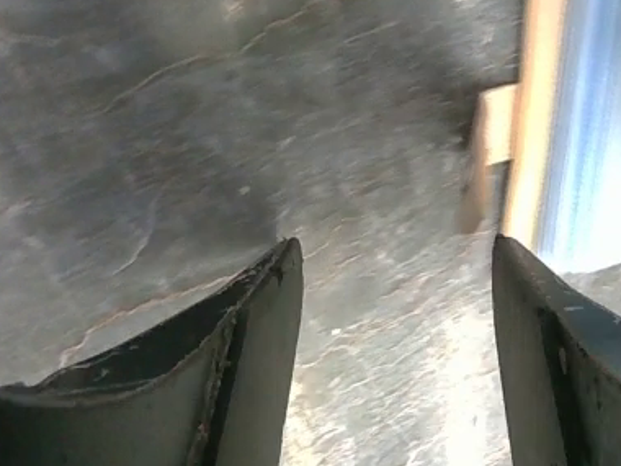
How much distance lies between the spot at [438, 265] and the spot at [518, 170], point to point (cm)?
3.6 centimetres.
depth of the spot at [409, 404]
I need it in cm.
19.8 centimetres.
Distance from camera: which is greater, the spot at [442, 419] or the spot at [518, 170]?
The spot at [442, 419].
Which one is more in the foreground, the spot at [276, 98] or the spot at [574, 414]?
The spot at [574, 414].
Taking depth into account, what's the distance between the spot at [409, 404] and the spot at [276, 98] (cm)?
10.5 centimetres.
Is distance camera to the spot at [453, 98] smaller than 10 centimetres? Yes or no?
No.
